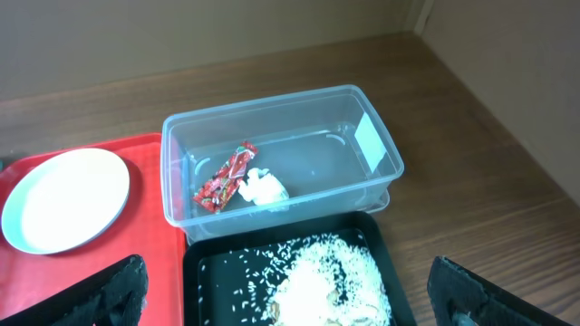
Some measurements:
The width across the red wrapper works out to 42 mm.
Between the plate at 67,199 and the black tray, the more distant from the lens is the plate.
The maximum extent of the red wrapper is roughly 127 mm.
